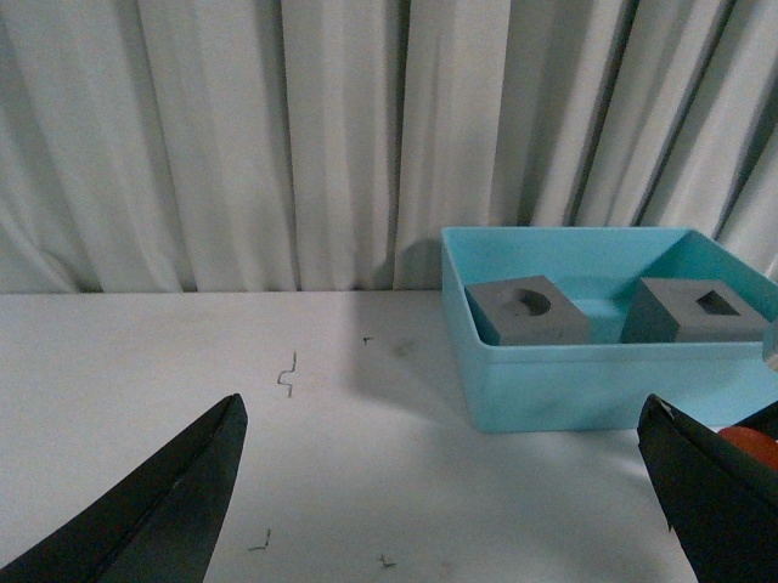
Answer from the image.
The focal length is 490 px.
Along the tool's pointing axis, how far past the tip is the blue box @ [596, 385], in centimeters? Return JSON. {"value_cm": 23.0}
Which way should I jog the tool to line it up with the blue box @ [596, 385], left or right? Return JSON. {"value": "right"}
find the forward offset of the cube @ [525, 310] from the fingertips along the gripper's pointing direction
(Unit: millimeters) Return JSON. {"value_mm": 327}
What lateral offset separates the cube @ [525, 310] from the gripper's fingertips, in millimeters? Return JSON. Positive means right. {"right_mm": 125}
